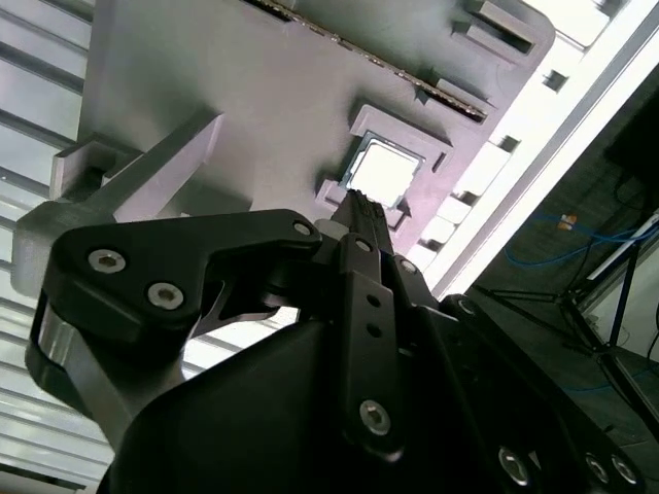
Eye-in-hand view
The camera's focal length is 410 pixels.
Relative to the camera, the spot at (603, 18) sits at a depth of 20 cm.
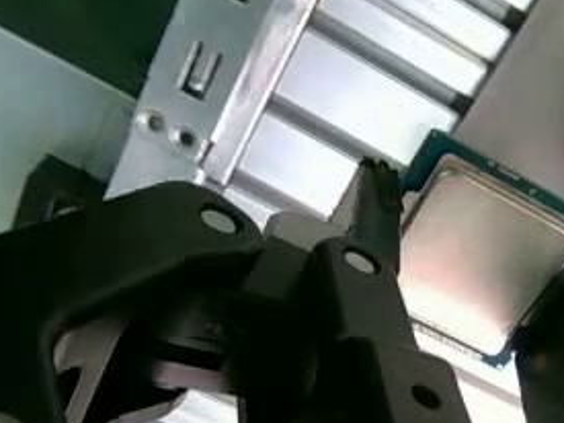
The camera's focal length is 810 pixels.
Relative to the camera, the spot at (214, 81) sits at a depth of 17 cm.
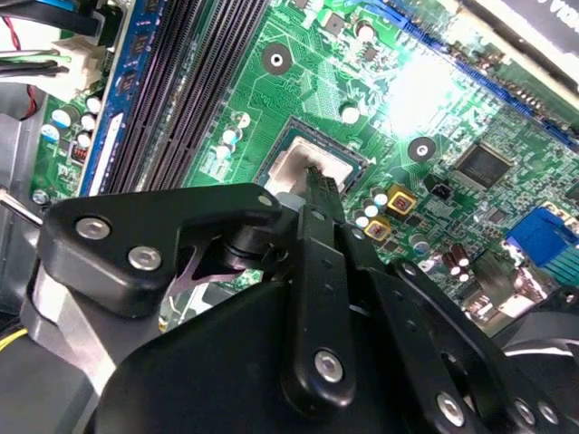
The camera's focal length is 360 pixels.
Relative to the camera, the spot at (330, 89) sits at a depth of 15 cm.
